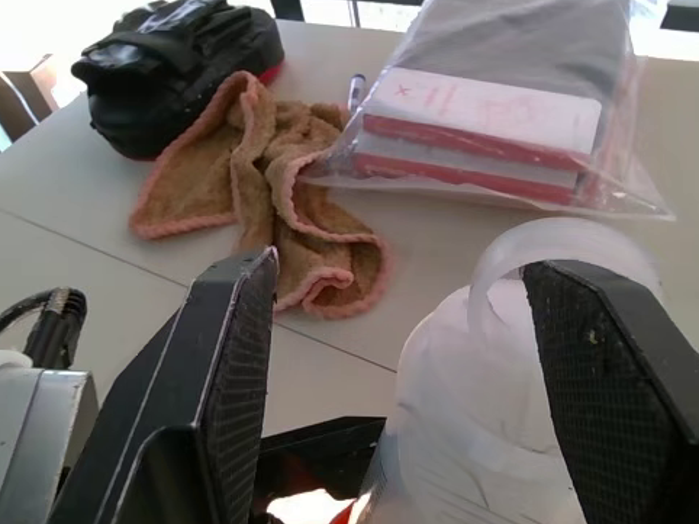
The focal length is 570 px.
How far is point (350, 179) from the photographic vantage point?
1.401 ft

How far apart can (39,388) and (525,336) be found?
9.2 cm

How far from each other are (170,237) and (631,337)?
429mm

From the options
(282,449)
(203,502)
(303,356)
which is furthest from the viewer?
(303,356)

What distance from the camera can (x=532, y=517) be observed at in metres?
0.108

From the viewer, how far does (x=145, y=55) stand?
1.659 ft

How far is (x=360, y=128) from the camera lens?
0.422 m

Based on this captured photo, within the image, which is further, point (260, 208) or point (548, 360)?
point (260, 208)

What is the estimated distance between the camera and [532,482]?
0.340ft

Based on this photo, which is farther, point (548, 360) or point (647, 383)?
point (548, 360)

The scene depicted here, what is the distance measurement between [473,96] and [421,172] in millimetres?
69

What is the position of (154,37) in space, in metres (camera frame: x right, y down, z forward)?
(-0.181, -0.209, 0.510)

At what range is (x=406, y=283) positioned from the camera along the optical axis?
1.287 feet

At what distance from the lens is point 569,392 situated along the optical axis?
0.083 metres

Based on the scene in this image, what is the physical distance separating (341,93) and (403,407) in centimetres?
48.5

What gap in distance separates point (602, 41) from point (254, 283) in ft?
1.482

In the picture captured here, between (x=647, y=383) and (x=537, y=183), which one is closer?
(x=647, y=383)

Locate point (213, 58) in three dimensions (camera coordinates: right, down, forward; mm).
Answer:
(-130, -195, 532)

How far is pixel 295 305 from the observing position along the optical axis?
0.383 metres

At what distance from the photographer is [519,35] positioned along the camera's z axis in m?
0.461

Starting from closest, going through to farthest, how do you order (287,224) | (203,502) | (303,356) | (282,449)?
(203,502) < (282,449) < (303,356) < (287,224)

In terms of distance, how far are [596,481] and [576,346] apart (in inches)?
0.68

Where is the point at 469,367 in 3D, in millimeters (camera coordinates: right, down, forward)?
(21, 19, 103)
